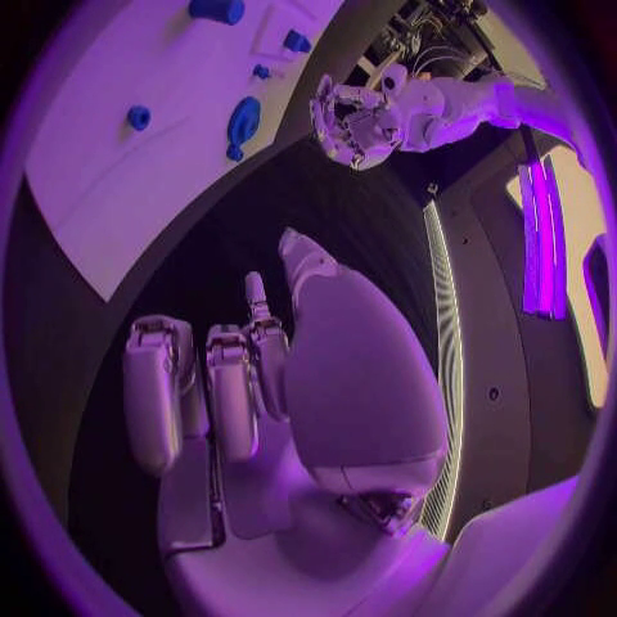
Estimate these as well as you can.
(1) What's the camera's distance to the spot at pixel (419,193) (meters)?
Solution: ~2.209 meters
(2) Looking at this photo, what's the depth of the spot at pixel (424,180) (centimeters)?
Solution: ~204.6 centimeters
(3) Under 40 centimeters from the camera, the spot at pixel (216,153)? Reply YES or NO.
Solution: YES
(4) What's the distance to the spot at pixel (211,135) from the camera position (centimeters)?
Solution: ~15.6 centimeters
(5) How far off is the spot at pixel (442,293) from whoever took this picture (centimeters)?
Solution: ~165.8 centimeters
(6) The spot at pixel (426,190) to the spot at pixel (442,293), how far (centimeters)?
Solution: ~149.2 centimeters
